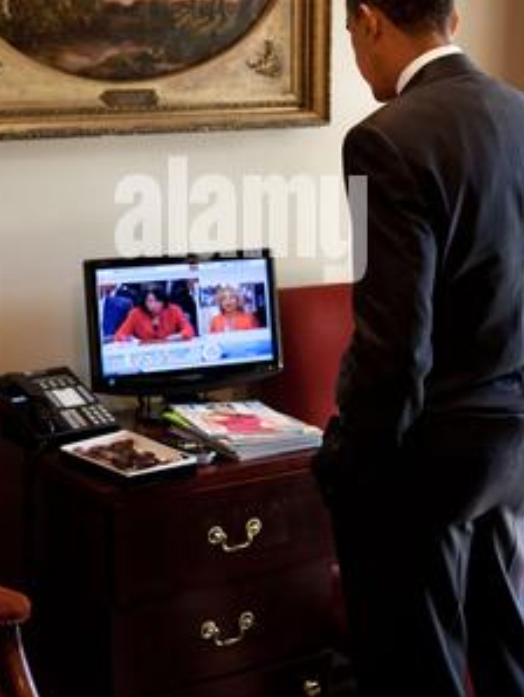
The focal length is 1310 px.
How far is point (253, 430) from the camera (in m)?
2.750
